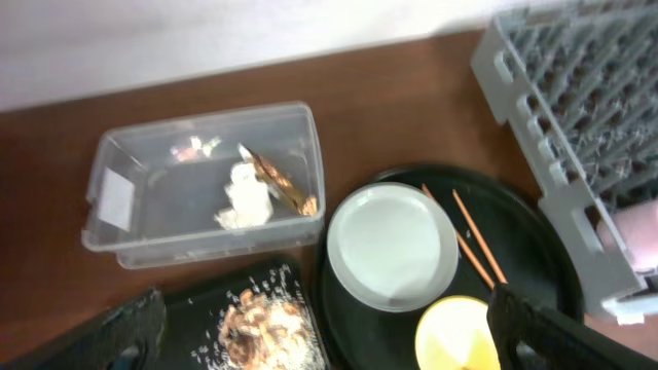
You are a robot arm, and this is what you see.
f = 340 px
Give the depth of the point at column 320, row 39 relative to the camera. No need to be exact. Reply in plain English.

Close to 649 mm.

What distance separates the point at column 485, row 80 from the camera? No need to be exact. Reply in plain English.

Around 606 mm.

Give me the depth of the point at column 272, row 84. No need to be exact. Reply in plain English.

Roughly 654 mm.

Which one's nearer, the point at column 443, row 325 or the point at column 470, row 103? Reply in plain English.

Looks like the point at column 443, row 325.

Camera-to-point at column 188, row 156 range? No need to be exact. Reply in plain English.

Maybe 573 mm.

